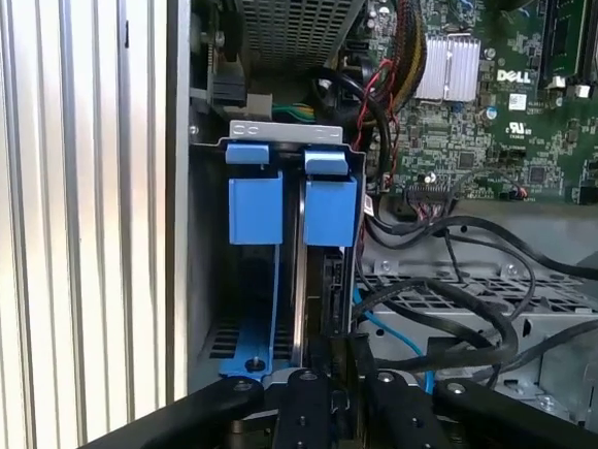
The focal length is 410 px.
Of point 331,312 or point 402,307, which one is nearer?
point 331,312

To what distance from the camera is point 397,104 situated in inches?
9.43

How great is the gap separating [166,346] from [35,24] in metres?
0.27

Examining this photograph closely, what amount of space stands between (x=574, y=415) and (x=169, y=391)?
0.21 m

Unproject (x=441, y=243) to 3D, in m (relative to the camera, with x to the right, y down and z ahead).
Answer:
(0.111, 0.015, 0.316)

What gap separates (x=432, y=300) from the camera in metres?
0.25

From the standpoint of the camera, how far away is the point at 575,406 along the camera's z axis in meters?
0.21

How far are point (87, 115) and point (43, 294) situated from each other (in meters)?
0.14

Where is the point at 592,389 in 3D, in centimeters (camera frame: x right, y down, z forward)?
(14.9, 8.4, 20.2)

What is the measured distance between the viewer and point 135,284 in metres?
0.32

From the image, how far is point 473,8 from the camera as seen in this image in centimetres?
28.9

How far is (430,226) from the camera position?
0.30m

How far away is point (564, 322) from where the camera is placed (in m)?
0.23

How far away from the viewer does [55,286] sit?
1.015 feet

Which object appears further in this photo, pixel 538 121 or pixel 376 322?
pixel 538 121

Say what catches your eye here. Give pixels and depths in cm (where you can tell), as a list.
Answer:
- disk [329,215]: 16.4 cm
- cables [502,330]

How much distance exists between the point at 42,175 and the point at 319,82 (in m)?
0.21

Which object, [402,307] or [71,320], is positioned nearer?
[402,307]
